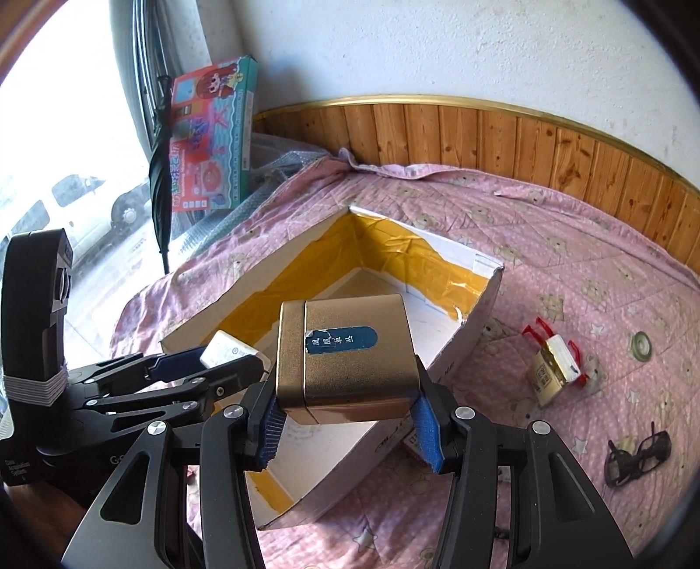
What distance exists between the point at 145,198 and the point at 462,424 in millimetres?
4902

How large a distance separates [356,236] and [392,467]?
0.308 metres

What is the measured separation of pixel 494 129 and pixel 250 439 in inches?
25.60

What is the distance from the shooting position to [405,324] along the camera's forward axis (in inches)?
4.00

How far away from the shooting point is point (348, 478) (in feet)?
0.568

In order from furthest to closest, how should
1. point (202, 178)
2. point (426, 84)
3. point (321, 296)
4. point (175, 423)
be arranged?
1. point (202, 178)
2. point (426, 84)
3. point (321, 296)
4. point (175, 423)

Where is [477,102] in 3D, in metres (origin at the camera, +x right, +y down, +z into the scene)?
(0.281, -0.405, 0.428)

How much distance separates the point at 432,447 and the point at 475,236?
45.8 cm

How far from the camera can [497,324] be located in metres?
0.323

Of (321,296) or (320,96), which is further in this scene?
(320,96)

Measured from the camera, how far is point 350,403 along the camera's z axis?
0.089 m

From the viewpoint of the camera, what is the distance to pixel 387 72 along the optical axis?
49.1 centimetres

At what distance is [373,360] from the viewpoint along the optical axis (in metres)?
0.094

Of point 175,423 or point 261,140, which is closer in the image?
point 175,423

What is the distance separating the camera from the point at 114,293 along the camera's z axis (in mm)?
554

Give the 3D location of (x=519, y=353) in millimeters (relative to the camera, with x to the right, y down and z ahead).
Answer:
(221, 81, 287)

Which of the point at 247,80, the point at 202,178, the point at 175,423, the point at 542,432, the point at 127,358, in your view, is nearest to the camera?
the point at 542,432

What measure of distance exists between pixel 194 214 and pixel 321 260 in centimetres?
60.6

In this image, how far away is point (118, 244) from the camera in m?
3.040

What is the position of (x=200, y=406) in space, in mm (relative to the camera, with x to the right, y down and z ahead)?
(-62, 49, 94)

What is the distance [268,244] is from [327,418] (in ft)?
1.533

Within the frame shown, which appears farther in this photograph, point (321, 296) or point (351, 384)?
point (321, 296)

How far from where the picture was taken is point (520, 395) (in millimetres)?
250
